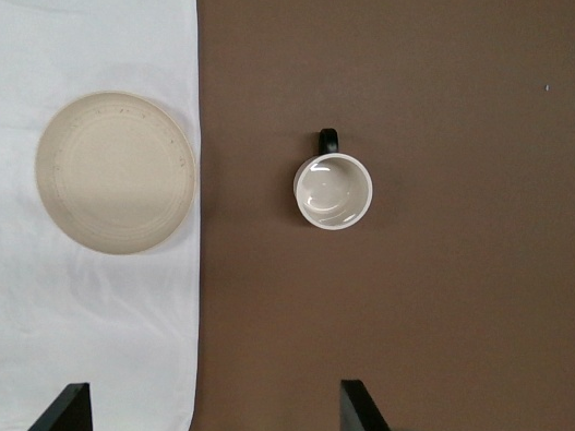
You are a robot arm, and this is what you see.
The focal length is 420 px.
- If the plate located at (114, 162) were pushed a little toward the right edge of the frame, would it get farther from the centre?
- no
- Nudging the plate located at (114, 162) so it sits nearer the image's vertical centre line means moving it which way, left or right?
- right
